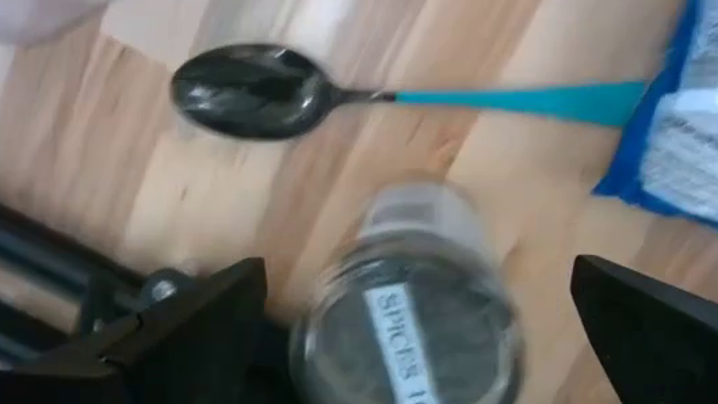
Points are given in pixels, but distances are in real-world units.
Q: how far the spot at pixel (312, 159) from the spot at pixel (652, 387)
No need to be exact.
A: 16 cm.
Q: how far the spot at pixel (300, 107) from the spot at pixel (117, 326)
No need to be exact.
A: 14 cm.
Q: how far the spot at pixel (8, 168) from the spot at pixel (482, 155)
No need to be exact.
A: 24 cm.
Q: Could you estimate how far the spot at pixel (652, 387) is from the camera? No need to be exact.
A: 8 cm.
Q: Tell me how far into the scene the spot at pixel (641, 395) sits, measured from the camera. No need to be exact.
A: 8 cm.
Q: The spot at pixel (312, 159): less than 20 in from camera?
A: Yep.
